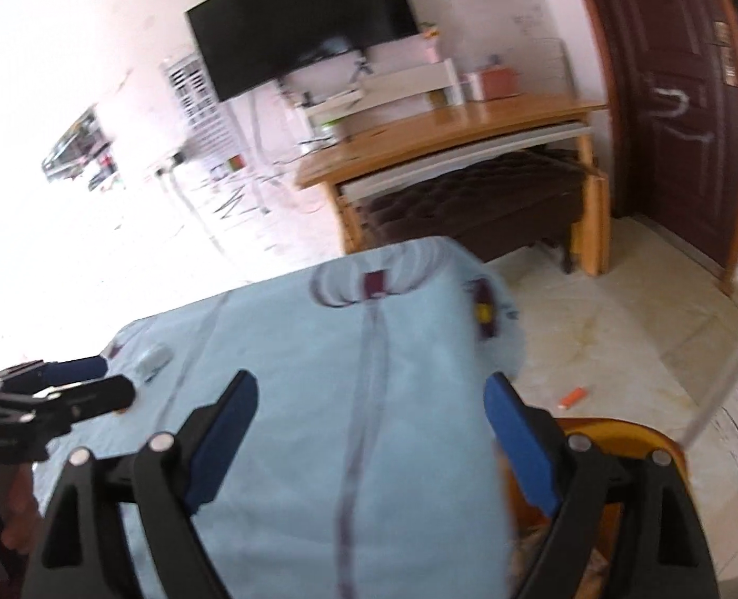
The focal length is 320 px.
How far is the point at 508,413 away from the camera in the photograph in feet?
0.309

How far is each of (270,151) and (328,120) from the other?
31.4 cm

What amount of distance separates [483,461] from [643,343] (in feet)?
3.812

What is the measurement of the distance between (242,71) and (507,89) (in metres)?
1.216

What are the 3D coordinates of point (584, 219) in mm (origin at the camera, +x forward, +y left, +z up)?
(1097, -891, 327)

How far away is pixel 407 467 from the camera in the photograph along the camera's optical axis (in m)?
0.159

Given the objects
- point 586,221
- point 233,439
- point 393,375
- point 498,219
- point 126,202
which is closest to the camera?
point 233,439

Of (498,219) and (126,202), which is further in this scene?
(126,202)

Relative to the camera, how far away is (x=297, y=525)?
5.70 inches

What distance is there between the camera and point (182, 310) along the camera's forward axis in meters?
0.416

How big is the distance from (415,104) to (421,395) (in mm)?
1527

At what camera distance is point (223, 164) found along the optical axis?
138.3 centimetres

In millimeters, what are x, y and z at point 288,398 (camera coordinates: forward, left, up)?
(228, 60, -74)

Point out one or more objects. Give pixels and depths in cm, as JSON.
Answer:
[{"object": "orange bin", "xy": [622, 437], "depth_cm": 20.2}, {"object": "tiled floor", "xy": [628, 332], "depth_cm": 91.5}]

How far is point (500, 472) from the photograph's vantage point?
14.3 centimetres

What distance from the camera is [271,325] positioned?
0.310m

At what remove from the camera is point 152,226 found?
148.0 centimetres

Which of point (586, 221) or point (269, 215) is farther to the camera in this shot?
point (269, 215)
